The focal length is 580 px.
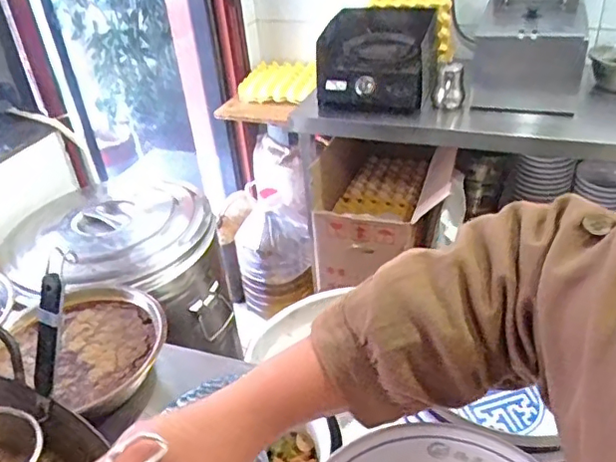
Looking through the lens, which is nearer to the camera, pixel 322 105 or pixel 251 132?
pixel 322 105

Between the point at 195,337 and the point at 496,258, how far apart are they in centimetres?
87.6

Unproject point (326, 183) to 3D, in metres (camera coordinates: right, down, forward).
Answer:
(0.065, -0.166, 2.034)

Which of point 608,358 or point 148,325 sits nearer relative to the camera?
point 608,358

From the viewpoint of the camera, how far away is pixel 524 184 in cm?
222.5

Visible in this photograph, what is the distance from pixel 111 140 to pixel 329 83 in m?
1.279

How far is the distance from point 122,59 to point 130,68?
0.043 m

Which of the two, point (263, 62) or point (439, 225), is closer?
point (439, 225)

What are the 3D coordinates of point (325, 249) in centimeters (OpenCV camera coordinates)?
(5.6, 5.9, 185.4)

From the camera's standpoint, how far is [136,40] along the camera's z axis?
7.504 ft

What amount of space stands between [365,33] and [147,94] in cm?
108.5

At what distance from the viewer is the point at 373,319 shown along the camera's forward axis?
35.6 cm

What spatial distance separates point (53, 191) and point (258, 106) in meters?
0.740

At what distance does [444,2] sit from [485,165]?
0.585 meters

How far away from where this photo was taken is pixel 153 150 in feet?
8.509

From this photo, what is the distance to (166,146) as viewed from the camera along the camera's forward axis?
2.576 meters

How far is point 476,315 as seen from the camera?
362mm

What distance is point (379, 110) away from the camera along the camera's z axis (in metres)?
1.637

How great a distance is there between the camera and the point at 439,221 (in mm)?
1754

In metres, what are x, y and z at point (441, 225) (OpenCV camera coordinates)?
(0.407, -0.017, 1.759)

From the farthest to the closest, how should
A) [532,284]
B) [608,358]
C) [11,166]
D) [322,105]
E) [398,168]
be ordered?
[398,168] → [322,105] → [11,166] → [532,284] → [608,358]

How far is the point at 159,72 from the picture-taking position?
2386mm

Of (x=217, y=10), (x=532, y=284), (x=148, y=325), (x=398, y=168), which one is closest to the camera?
(x=532, y=284)
